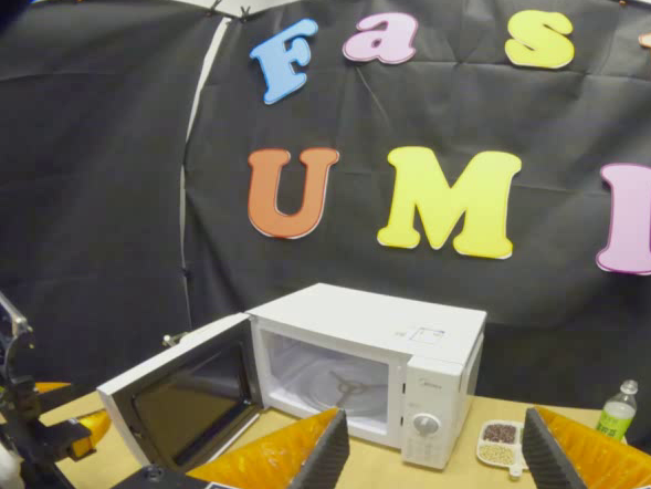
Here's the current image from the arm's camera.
From the viewpoint of this photo, the surface at (348, 31) is 37.9 in away.
From the viewpoint of this photo, the surface at (191, 356) is 21.4 in away.
From the viewpoint of this photo, the surface at (422, 91) is 34.6 in away.
From the viewpoint of this photo, the surface at (541, 56) is 27.5 in away.
From the viewpoint of this photo, the surface at (553, 197) is 28.2 in away.
From the viewpoint of this photo, the surface at (611, 252) is 24.8 in away.
From where the picture was taken, the surface at (240, 236) is about 46.6 in away.
